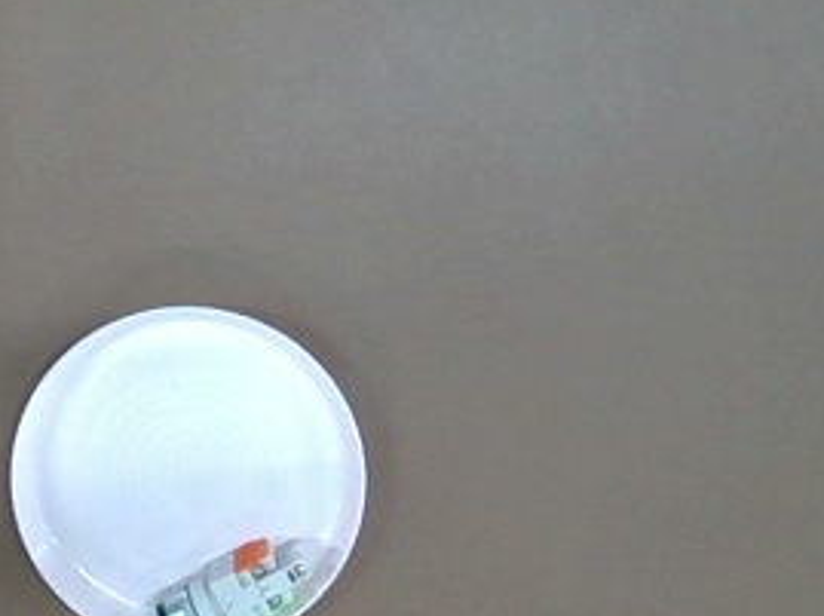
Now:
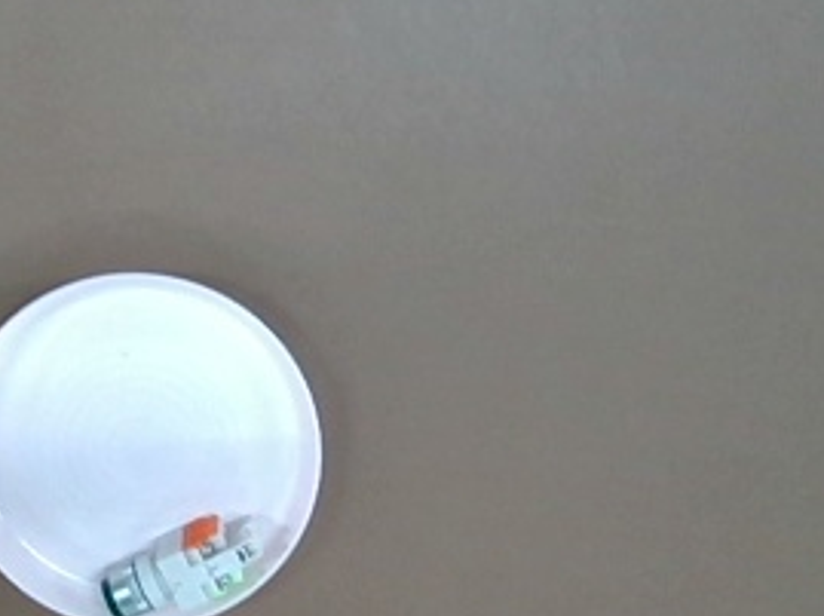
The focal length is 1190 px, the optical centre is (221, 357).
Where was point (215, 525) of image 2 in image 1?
[266, 548]
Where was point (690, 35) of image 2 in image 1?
[709, 64]
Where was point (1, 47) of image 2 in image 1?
[51, 97]
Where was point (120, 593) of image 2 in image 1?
out of view
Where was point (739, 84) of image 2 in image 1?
[758, 109]
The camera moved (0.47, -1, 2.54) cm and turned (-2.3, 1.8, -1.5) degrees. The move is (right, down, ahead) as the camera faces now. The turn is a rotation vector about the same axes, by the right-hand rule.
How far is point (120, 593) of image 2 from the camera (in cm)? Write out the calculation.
Match in image 1: out of view, so can't triangulate
Estimated depth ≈ 59.5 cm
